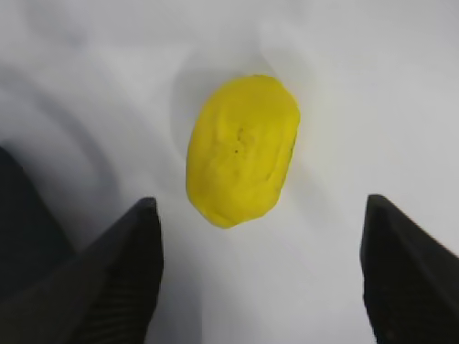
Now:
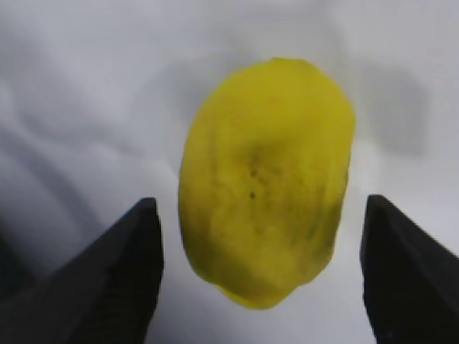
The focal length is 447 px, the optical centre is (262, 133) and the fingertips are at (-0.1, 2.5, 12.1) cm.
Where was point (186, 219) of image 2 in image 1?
[191, 159]
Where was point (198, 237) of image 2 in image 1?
[198, 173]
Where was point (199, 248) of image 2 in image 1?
[197, 180]
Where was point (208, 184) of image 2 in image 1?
[210, 142]
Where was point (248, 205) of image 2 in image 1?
[233, 157]
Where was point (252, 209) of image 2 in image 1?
[235, 159]
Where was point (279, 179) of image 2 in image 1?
[253, 143]
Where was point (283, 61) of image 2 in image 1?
[260, 77]
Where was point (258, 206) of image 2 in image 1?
[239, 158]
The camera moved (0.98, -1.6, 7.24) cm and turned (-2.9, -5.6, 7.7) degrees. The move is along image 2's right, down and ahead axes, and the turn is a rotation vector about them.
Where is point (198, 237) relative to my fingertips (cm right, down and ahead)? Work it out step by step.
Match in image 1: (198, 173)
Lens distortion: small
Without the rotation = (198, 173) rotated by (2.9, 5.6, -7.7) degrees = (246, 155)
Disparity in y = 155 - 237 = -82 px
Pixels from centre = 155 - 133 = 22 px
Depth = (focal length * move down - pixels from centre * move ahead) / disparity = (447 * (-1.6) - 22 * 7.24) / (-82) = (-715.2 - 159.28) / (-82) = -874.48 / (-82) = 10.7 cm
Right of the camera = (x - centre x) * depth / focal length = (198 - 262) * 10.7 / 447 = -1.5 cm
Down from the camera = (y - centre y) * depth / focal length = (237 - 133) * 10.7 / 447 = 2.5 cm
From the fingertips = (right, down, depth) - fingertips = (-1.5, 2.5, 10.7) - (-0.1, 2.5, 12.1) = (-1.4, 0.0, -1.4) cm
Between the fingers? yes
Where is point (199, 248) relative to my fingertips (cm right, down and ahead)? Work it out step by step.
Match in image 1: (197, 180)
Lens distortion: small
Without the rotation = (197, 180) rotated by (2.9, 5.6, -7.7) degrees = (246, 162)
Disparity in y = 162 - 248 = -86 px
Pixels from centre = 162 - 133 = 29 px
Depth = (focal length * move down - pixels from centre * move ahead) / disparity = (447 * (-1.6) - 29 * 7.24) / (-86) = (-715.2 - 209.96) / (-86) = -925.16 / (-86) = 10.8 cm
Right of the camera = (x - centre x) * depth / focal length = (199 - 262) * 10.8 / 447 = -1.5 cm
Down from the camera = (y - centre y) * depth / focal length = (248 - 133) * 10.8 / 447 = 2.8 cm
From the fingertips = (right, down, depth) - fingertips = (-1.5, 2.8, 10.8) - (-0.1, 2.5, 12.1) = (-1.4, 0.3, -1.3) cm
Between the fingers? yes
